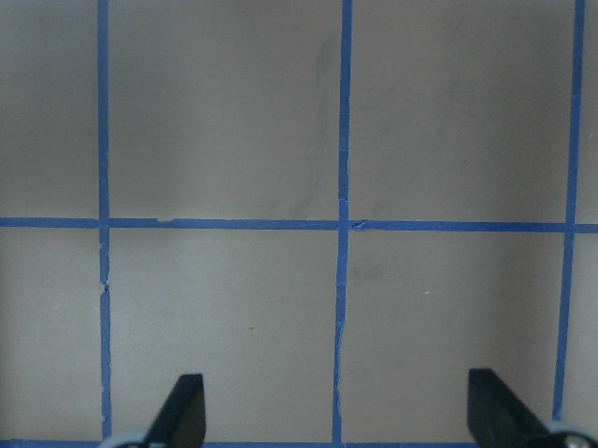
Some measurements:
### How far away does point [196, 64] sit from the point where this was shot? Use cm. Just the number.
43.0

### From the camera, how far is point [538, 176]? Use cm. Just the number.
44.4

### what depth is point [320, 109] at
Use cm. Just the number.
43.5

### Report the depth value at point [104, 212]. Use cm. Just the number.
43.8

### What's the camera's distance to point [101, 245]? Use cm. Just the number.
44.1

### Give an estimate of the distance between point [196, 64] and point [104, 212]. Use cm. Just the number.
17.5

### Depth estimate for point [425, 149], please. Use cm. Just the number.
44.0

